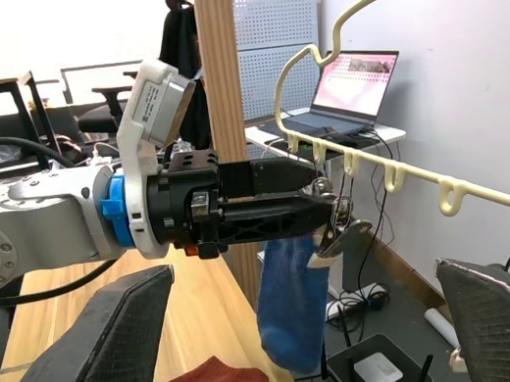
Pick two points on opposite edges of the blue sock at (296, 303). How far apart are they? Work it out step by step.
Physical size ≈ 6.3 cm
Edges: (259, 300), (324, 306)
Size in pixels = sqrt((324 - 259)^2 + (306 - 300)^2) = 65 px
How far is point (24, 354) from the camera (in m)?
0.44
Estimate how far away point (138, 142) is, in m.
0.21
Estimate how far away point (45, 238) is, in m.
0.22
